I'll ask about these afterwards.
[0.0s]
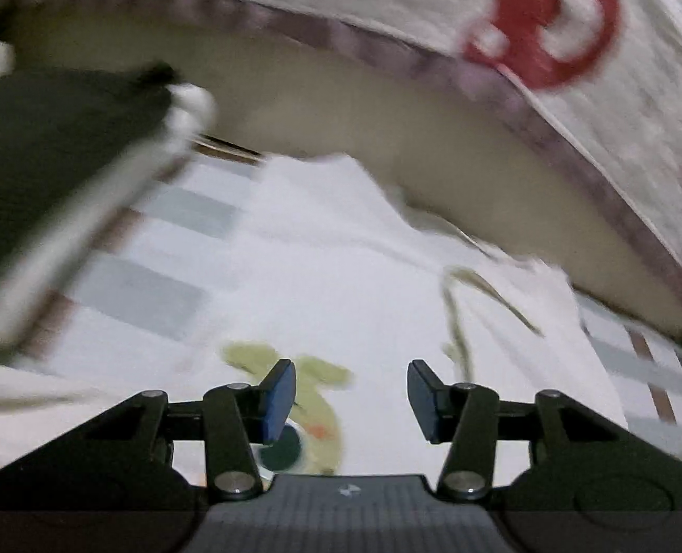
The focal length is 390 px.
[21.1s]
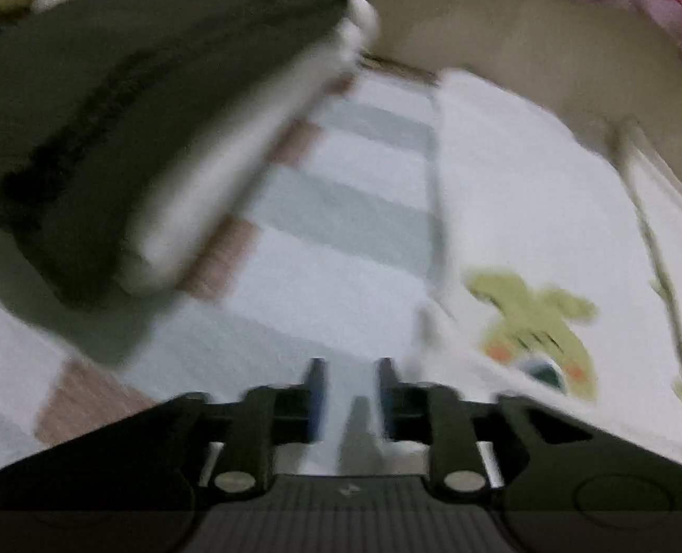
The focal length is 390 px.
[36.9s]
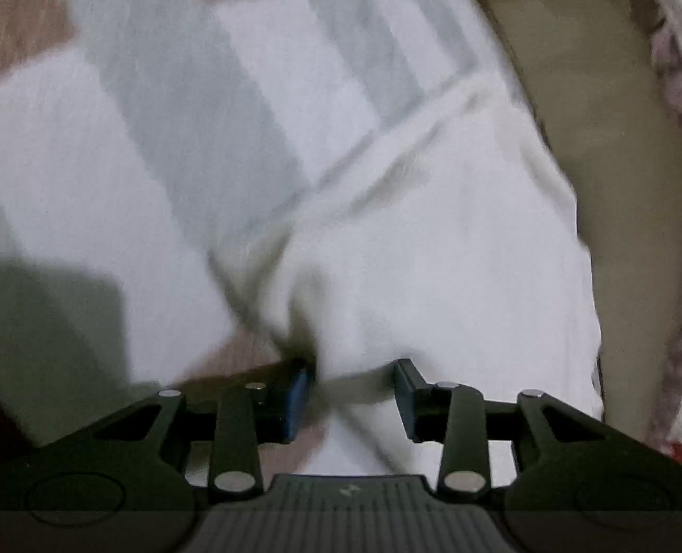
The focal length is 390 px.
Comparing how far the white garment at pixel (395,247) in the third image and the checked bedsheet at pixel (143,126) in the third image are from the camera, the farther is the white garment.
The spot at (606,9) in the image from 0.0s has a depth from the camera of 32.3 cm.
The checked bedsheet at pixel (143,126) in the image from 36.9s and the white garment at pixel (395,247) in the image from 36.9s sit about 12.3 cm from each other.
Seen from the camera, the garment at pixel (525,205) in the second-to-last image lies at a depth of 30.9 cm.
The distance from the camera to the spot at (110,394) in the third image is 10.5 cm.
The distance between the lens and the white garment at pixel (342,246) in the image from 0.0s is 42.2 cm.
